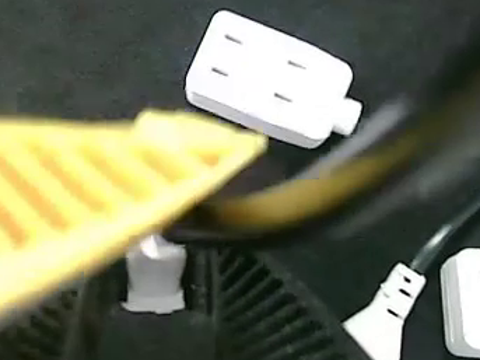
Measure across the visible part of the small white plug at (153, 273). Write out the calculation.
Actual span ~ 1.1 cm
Edge pixels: (128, 272), (182, 276)
Span in pixels = sqrt((182 - 128)**2 + (276 - 272)**2) = 54 px
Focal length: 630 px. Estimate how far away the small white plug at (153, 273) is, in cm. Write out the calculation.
Depth = focal length * actual span / span in pixels = 630 * 1.1 / 54 = 12.8 cm
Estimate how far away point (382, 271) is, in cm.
19.9
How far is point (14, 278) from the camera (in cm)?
5.9
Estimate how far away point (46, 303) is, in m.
0.10
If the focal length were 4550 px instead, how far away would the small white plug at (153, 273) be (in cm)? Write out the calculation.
Depth = focal length * actual span / span in pixels = 4550 * 1.1 / 54 = 92.7 cm
